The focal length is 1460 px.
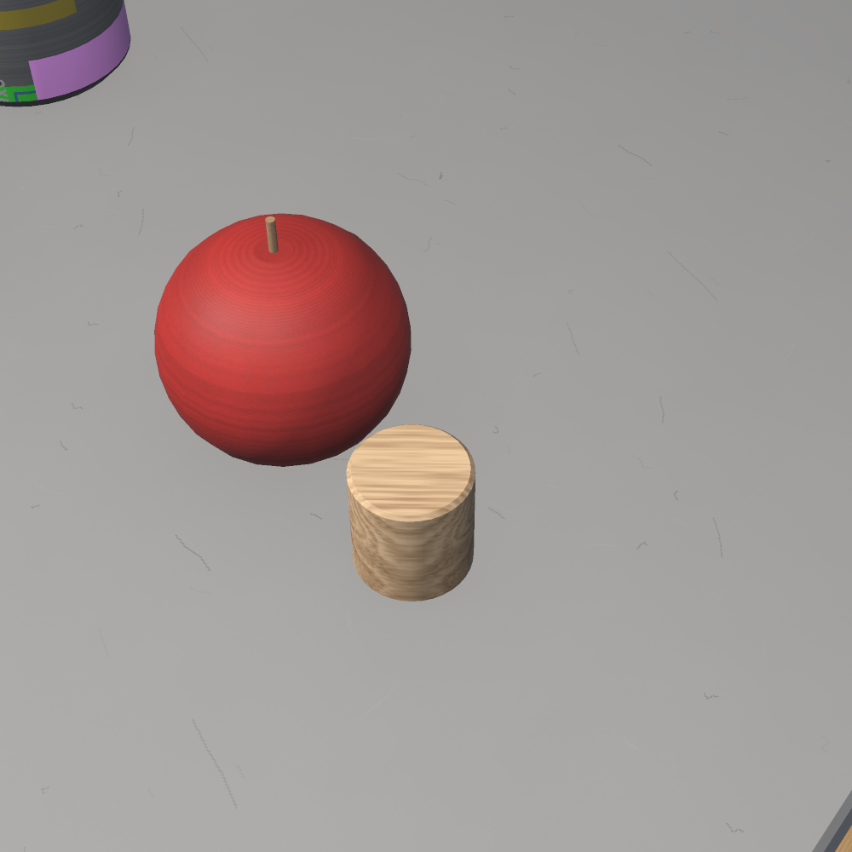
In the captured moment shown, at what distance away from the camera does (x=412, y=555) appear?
367 mm

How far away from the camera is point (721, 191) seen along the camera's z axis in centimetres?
49.9

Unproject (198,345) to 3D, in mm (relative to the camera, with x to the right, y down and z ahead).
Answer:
(-58, -21, 375)

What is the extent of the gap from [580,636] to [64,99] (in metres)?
0.295

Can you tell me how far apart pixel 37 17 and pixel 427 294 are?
175 millimetres

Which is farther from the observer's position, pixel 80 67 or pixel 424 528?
pixel 80 67

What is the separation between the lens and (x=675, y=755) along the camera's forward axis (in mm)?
352

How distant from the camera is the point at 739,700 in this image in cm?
36.2

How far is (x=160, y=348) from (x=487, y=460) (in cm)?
9.8

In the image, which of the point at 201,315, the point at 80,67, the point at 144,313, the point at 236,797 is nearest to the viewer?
the point at 236,797

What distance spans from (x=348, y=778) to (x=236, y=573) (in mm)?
69

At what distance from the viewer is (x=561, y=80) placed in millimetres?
545

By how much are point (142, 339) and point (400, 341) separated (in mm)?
102

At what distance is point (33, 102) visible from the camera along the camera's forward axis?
20.93 inches

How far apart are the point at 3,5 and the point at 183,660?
257 millimetres

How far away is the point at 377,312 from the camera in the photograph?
1.254ft

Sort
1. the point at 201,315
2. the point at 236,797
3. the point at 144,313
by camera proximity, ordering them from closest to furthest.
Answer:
the point at 236,797 < the point at 201,315 < the point at 144,313

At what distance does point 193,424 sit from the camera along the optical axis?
1.285 ft

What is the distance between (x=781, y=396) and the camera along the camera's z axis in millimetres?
433

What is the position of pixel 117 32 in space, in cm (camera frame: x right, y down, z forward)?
(-11.4, -14.6, 54.0)

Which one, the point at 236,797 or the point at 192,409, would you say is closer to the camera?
the point at 236,797

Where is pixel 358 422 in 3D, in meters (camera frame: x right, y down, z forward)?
(-0.018, -0.001, 0.388)
